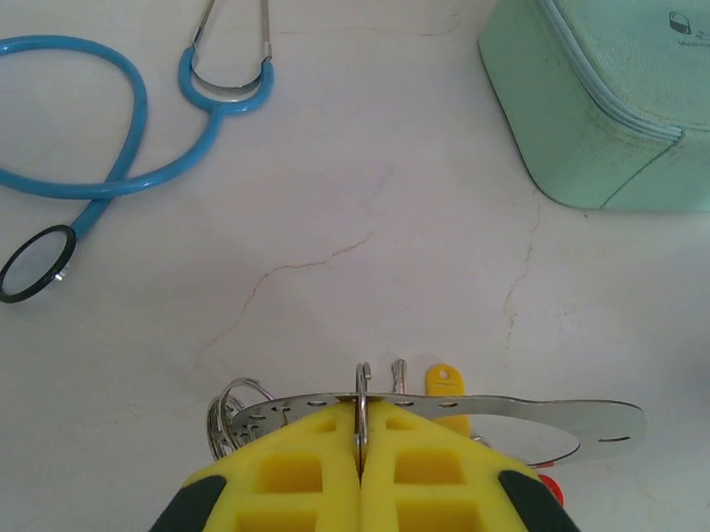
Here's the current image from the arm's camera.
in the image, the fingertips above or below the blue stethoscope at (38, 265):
below
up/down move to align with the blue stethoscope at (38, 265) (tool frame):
down 2.6 centimetres
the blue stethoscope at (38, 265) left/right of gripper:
left
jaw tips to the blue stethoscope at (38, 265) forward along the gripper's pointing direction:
13.3 centimetres
